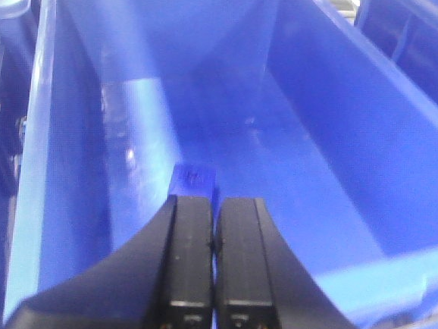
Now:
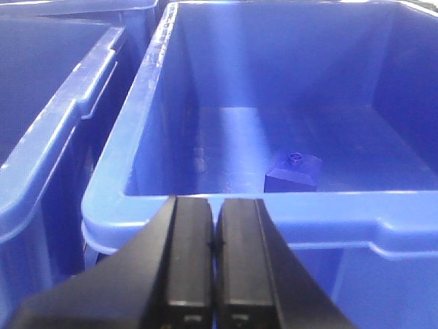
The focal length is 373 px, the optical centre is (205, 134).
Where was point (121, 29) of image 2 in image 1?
out of view
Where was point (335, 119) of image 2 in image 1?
[233, 85]
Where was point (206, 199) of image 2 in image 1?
on the gripper
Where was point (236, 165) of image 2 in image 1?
[143, 157]
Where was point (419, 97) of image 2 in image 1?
[302, 71]
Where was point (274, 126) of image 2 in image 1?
[178, 102]
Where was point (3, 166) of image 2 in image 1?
out of view
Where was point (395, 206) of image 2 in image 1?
hidden
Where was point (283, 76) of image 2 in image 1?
[181, 47]
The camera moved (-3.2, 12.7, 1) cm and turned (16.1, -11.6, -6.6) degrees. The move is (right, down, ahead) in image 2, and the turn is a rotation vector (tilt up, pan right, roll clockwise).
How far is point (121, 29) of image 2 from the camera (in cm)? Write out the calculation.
Same point in image 1: out of view, so can't triangulate
Estimated depth ≈ 42.8 cm
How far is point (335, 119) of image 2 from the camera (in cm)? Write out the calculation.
Same point in image 1: (233, 85)
Lens distortion: small
Corrected for the turn = (233, 85) rotated by (-16.1, 11.6, 6.6) degrees = (311, 199)
Disparity in y = 199 - 119 = 80 px
Pixels from centre = 199 - 134 = 65 px
Depth = (focal length × move down - pixels from centre × move ahead) / disparity = (373 × 12.7 - 65 × 1) / 80 = (4737.1 - 65) / 80 = 4672.1 / 80 = 58.4 cm
